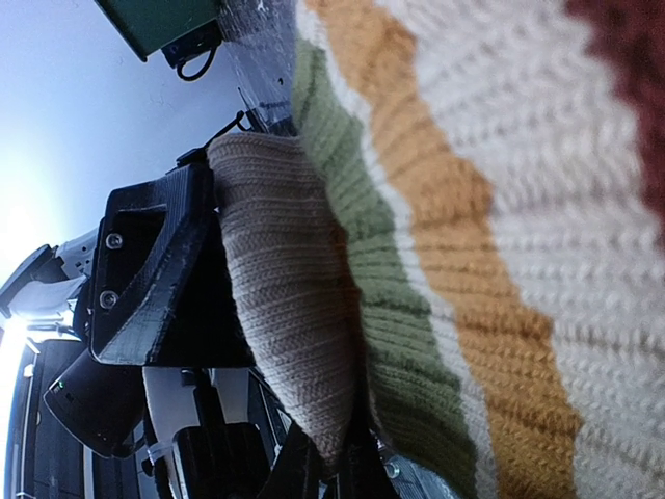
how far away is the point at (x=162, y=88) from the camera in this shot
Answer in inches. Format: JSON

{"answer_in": 28.7}

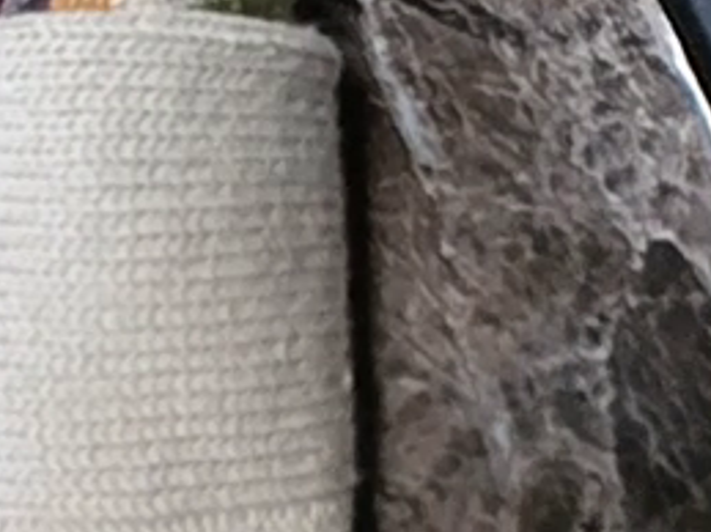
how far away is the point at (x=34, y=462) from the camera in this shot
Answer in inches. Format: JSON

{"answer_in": 2.7}

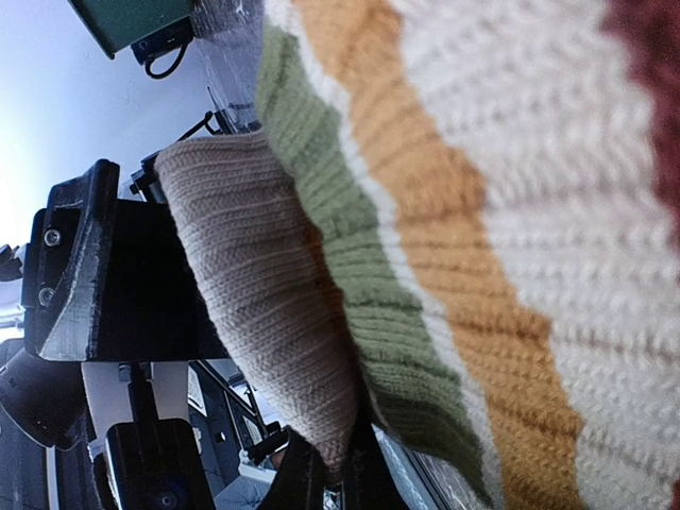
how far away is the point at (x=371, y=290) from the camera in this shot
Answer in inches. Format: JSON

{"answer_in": 2.8}

